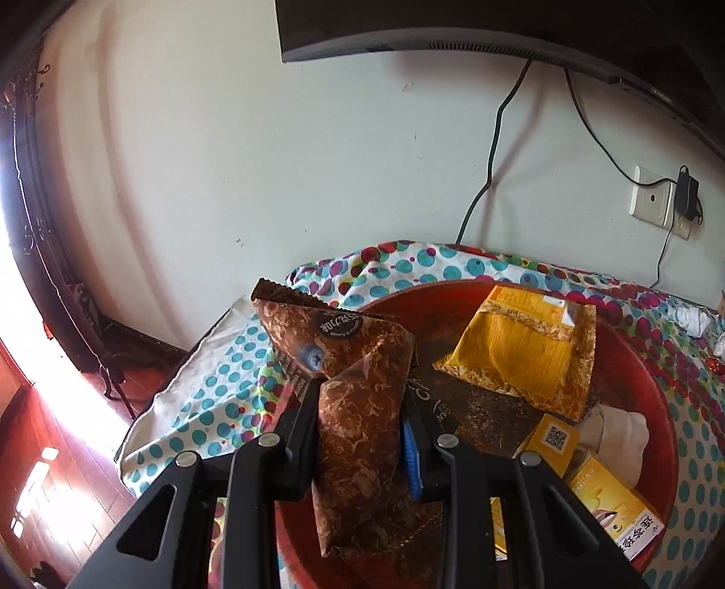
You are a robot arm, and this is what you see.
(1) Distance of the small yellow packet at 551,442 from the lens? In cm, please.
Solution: 11.9
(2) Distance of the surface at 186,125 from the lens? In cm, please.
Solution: 41.2
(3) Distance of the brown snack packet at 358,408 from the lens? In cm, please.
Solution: 8.8
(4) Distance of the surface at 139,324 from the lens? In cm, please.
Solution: 112.3
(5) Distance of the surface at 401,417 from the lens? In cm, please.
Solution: 9.1
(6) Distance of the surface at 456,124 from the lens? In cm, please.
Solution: 30.7
